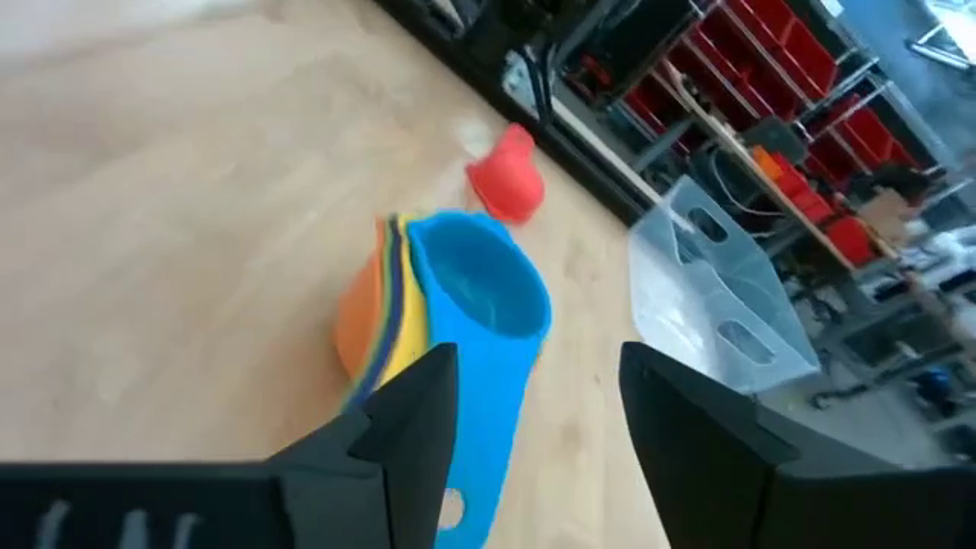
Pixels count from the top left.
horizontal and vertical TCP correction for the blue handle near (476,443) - Left: 1.5 centimeters, down: 4.8 centimeters.
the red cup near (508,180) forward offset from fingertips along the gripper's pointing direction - 26.7 centimeters.
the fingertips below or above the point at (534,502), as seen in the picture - Above.
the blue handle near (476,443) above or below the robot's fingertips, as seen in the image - Below.
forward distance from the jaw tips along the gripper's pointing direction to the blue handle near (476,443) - 3.3 centimeters.
